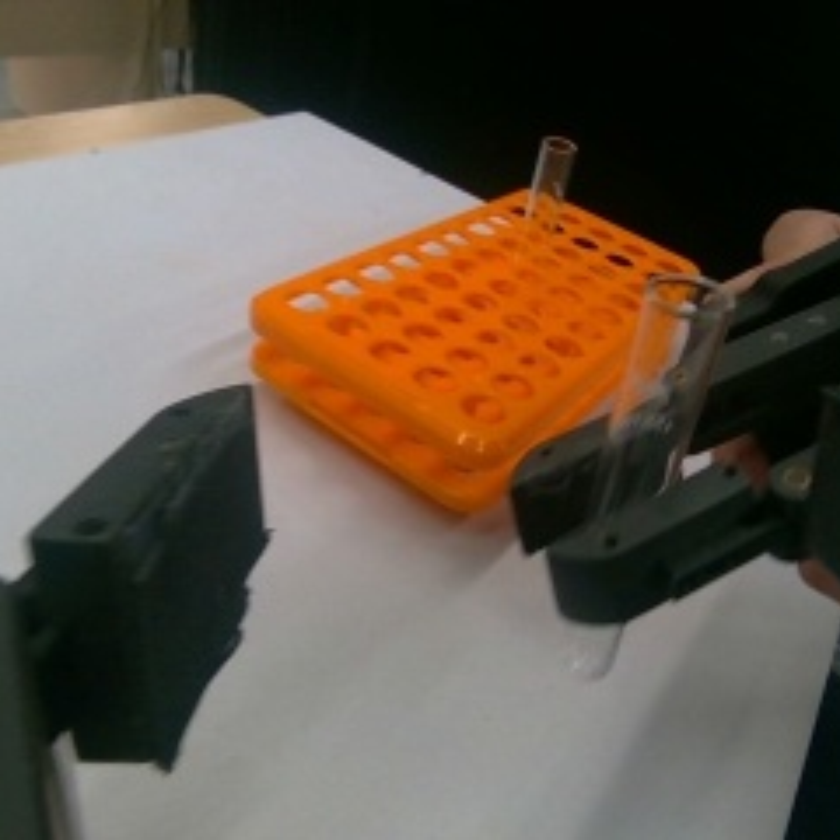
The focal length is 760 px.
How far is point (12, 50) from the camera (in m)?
1.504
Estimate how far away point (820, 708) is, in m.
0.270
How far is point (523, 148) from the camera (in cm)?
117.5
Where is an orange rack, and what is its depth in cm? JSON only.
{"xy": [446, 344], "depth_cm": 31.3}
